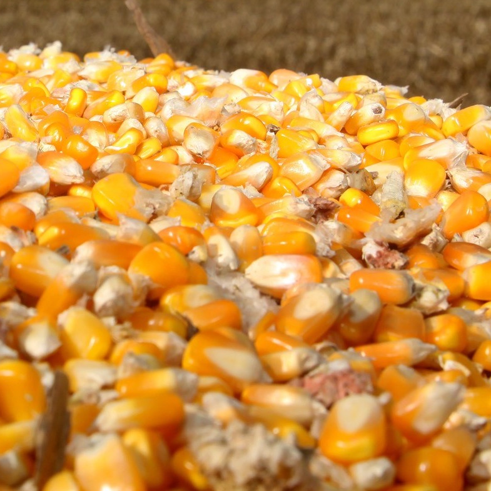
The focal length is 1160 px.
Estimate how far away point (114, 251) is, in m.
0.216
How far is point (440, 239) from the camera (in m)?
0.248
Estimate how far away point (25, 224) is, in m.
0.228
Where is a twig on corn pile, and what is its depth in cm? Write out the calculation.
Position in the image: (53, 430)
Opposite edges: (42, 486), (62, 372)
Size in pixels = √((62 − 42)² + (486 − 372)²) = 116 px
True size ≈ 1.8 cm
Distance from the camera = focal length × true size ÷ size in pixels = 1160 × 1.8 ÷ 116 = 18.0 cm
